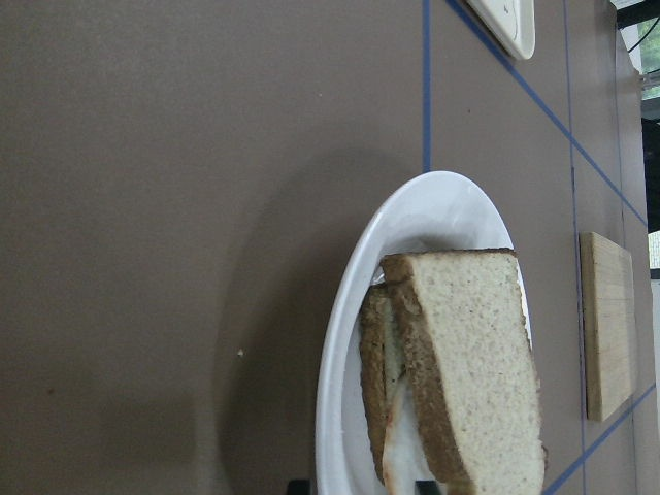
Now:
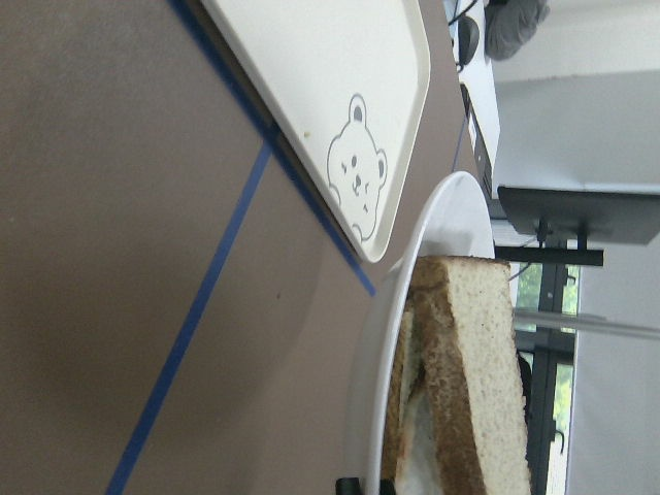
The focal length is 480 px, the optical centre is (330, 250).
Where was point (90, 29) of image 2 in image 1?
out of view
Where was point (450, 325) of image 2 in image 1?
moved
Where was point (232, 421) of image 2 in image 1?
hidden
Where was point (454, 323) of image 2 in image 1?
moved
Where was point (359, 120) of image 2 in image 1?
out of view
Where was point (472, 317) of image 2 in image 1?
moved
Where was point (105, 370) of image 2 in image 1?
hidden
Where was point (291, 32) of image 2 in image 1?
out of view
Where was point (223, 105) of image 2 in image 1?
out of view
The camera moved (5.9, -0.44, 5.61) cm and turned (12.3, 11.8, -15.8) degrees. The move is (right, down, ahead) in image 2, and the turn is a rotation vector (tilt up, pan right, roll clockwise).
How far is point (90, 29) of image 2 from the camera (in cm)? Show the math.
Match in image 1: out of view, so can't triangulate
Depth by eye ≈ 18.1 cm
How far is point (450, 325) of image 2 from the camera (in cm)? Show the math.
Match in image 1: it moved, so can't triangulate
Depth by eye ≈ 18.3 cm
